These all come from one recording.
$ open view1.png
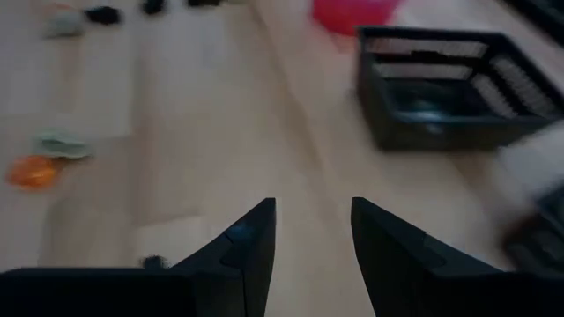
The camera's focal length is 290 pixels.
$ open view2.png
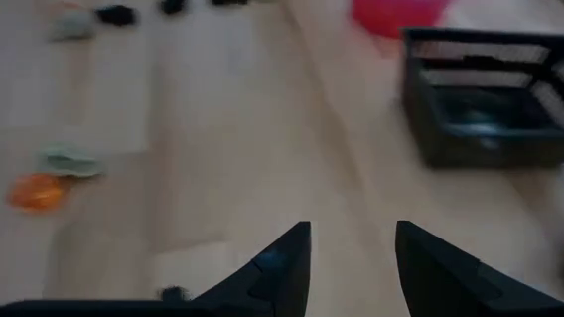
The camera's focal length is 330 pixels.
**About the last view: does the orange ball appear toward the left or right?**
left

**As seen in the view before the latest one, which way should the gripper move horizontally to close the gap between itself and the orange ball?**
left

